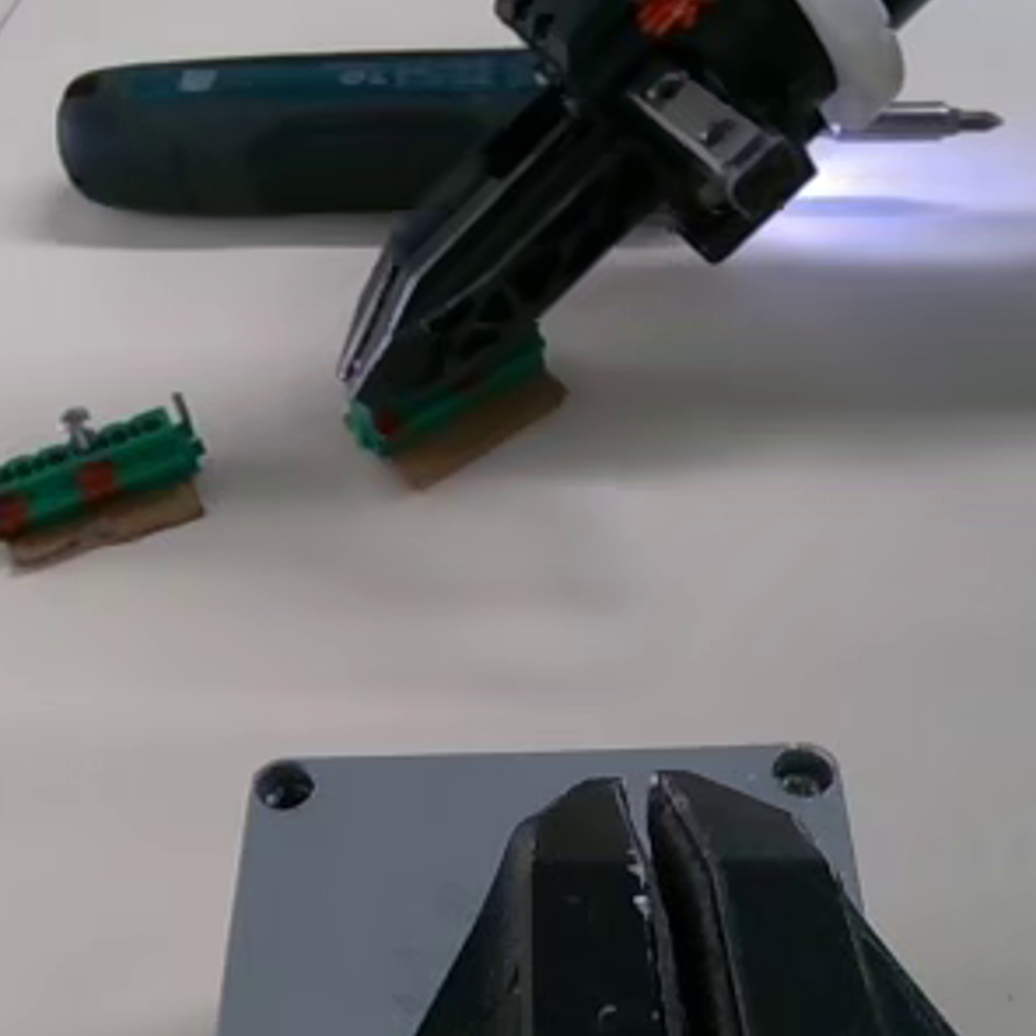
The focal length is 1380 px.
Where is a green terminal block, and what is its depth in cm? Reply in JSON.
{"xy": [40, 488], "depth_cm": 28.8}
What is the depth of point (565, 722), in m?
0.26
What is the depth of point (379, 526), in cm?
29.3
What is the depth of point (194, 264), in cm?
35.5
